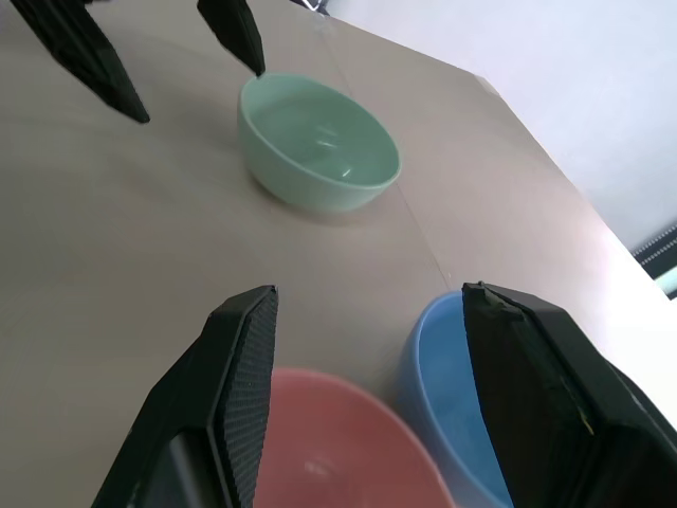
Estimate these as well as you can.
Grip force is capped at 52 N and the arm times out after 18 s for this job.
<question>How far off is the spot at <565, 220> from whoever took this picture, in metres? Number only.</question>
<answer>0.568</answer>
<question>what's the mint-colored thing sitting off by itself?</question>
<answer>It's a pale green bowl.</answer>
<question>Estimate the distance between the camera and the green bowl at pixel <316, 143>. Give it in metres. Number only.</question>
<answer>0.365</answer>
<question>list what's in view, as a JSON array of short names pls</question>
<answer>["green bowl", "pink bowl", "blue bowl", "black gripper fingers", "table"]</answer>
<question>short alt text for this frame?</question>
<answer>Three colored bowls near robot grippers</answer>
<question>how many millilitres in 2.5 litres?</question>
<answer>2500 mL</answer>
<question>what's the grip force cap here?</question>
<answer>52 N</answer>
